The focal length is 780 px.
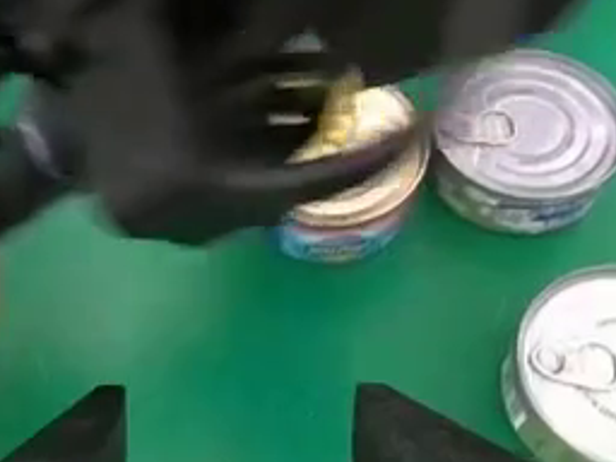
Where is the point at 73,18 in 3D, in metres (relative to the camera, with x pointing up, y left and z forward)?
(0.052, 0.057, 0.186)

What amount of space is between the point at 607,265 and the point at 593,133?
0.227ft

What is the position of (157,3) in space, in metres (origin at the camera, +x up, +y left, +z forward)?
(0.054, 0.036, 0.185)

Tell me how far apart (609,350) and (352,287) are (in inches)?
4.23

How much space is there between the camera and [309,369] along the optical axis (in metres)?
0.343

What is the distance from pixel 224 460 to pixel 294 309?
0.077 m

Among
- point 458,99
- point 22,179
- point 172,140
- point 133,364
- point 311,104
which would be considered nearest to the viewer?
point 172,140

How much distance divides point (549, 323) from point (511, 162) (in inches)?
3.15

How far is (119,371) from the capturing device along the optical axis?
34.1 centimetres

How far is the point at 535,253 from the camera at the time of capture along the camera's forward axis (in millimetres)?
376

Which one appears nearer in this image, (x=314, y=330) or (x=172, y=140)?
(x=172, y=140)

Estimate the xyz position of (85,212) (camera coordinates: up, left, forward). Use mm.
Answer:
(9, 114, 388)

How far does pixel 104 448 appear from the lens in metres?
0.079

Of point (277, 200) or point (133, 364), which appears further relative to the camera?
point (133, 364)

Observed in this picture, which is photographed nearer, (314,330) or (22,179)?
(22,179)

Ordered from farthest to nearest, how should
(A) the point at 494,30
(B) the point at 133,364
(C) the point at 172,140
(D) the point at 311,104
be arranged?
(B) the point at 133,364 > (D) the point at 311,104 > (C) the point at 172,140 > (A) the point at 494,30

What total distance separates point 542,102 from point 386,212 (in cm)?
9.9

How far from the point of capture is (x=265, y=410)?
1.092ft

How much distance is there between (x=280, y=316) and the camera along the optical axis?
357mm

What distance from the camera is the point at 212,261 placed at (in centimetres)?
37.3

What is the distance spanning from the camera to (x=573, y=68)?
39.4cm

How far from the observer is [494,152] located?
0.371 metres

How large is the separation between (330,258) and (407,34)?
225 mm
